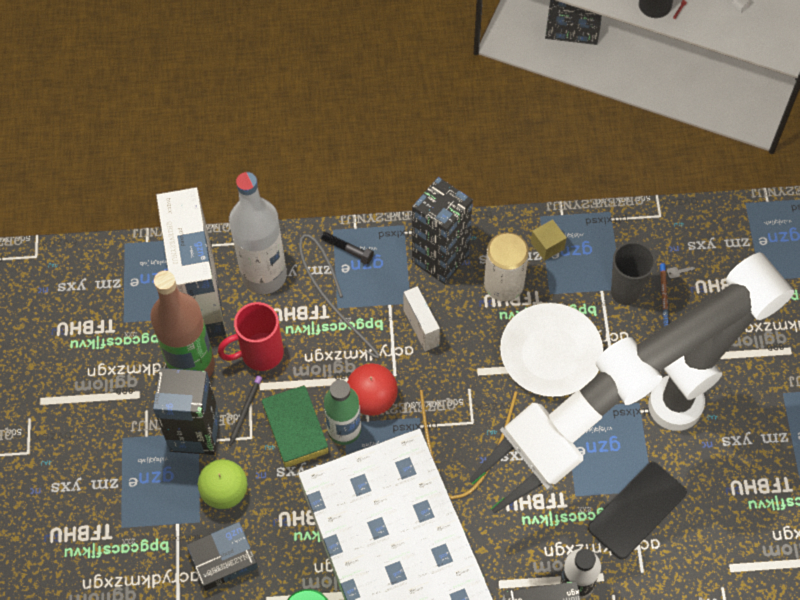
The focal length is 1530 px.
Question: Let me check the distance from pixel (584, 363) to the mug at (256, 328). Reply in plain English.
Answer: They're about 0.53 m apart.

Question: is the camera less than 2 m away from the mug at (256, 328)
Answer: nope

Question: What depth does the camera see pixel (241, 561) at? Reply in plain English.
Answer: It's roughly 2.30 m from the lens.

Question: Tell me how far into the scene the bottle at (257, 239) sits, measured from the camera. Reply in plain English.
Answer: The depth is 2.37 m.

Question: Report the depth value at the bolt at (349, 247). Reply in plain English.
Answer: 2.55 m from the camera.

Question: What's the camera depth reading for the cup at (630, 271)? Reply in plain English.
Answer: Looks like 2.51 m.

